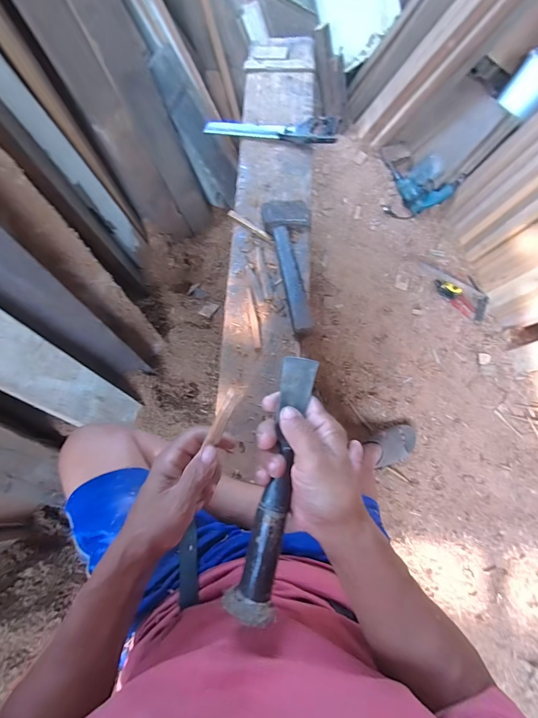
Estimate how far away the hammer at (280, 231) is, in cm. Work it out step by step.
Edges: (271, 200), (309, 332)
Real span across the view ~ 29.7 cm
Span in pixels = sqrt((309 - 271)**2 + (332 - 200)**2) = 137 px
Focal length ~ 360 px
Depth = focal length * real span / span in pixels = 360 * 29.7 / 137 = 78.0 cm
